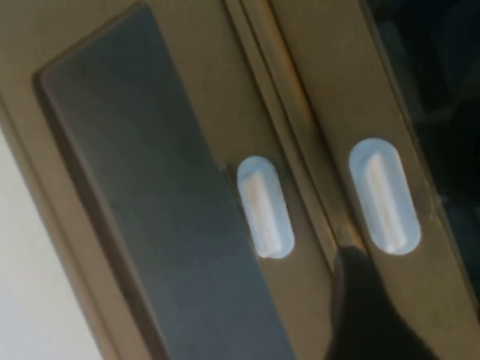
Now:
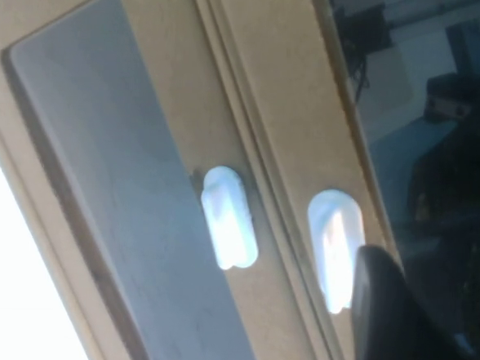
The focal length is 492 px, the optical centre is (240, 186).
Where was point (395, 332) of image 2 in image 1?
on the gripper
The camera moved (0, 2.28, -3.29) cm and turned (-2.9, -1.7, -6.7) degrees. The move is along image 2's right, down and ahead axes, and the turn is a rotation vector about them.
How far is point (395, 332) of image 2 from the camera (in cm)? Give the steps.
Same point in image 1: it moves with the camera, so can't triangulate
Estimated depth: about 4.6 cm
